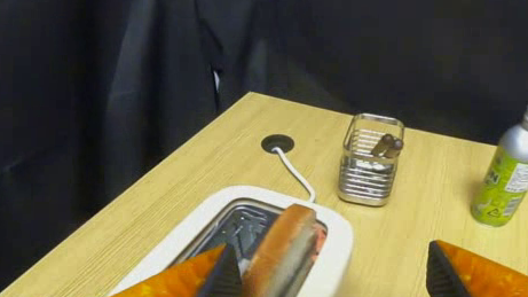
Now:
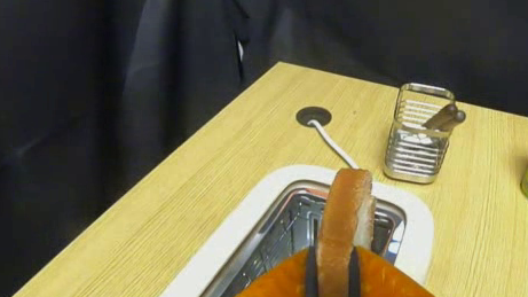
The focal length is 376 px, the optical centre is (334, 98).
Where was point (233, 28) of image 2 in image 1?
[209, 58]
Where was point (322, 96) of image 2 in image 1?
[287, 125]
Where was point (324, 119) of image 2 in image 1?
[287, 146]
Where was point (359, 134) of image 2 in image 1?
[318, 161]
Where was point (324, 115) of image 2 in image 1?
[287, 142]
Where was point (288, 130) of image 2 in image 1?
[252, 156]
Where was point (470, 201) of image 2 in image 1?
[419, 222]
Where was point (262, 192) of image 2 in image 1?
[207, 207]
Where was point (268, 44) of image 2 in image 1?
[243, 74]
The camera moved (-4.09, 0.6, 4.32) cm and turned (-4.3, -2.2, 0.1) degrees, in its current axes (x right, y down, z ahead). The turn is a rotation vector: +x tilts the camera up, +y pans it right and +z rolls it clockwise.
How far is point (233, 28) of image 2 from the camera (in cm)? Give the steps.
In image 1: (209, 58)
Lens distortion: too large to triangulate
Depth by eye ≈ 93.6 cm
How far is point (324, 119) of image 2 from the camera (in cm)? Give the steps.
In image 1: (287, 146)
Lens distortion: too large to triangulate
Depth by eye ≈ 58.9 cm
